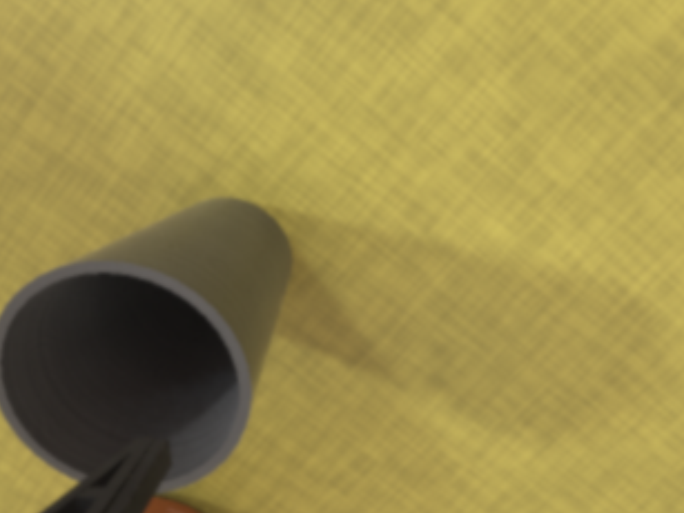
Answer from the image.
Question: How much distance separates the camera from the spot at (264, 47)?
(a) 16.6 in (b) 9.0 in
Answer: b

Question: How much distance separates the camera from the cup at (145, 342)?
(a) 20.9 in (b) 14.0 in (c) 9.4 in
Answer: c

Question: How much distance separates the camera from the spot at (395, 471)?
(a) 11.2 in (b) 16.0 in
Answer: a

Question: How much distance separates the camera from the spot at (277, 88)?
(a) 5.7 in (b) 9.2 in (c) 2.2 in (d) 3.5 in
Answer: b

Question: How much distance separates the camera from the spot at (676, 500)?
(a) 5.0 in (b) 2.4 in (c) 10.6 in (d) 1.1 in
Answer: c

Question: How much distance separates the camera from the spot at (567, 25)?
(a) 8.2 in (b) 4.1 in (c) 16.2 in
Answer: a

